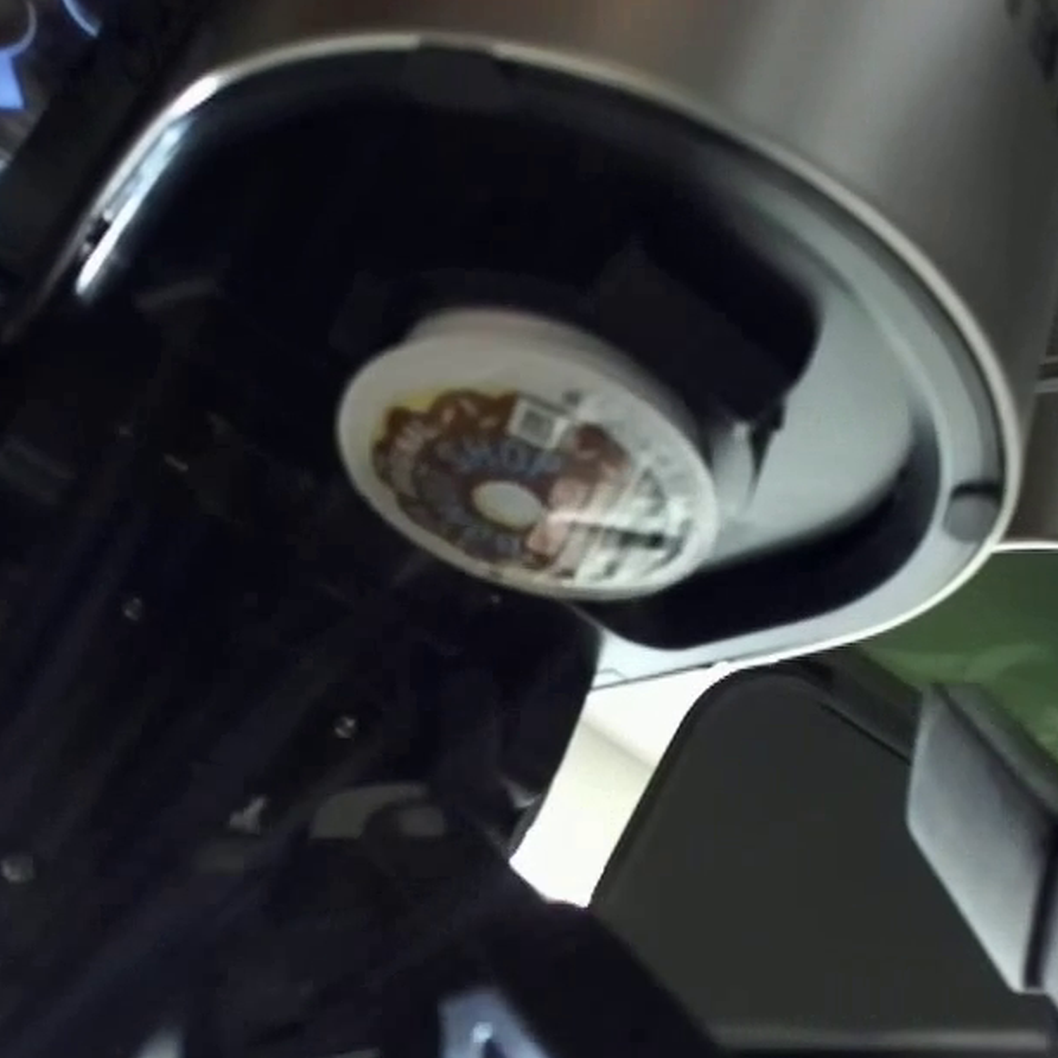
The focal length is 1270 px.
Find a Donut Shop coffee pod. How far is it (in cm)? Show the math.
Position in the image: (522, 452)
Opposite edges: (344, 393), (718, 517)
Span in pixels = sqrt((718 - 344)**2 + (517 - 393)**2) = 394 px
True span ~ 4.9 cm
Depth = focal length * true span / span in pixels = 1270 * 4.9 / 394 = 15.8 cm
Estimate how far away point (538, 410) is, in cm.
14.8
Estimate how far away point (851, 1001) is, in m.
0.359
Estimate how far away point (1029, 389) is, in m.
0.142
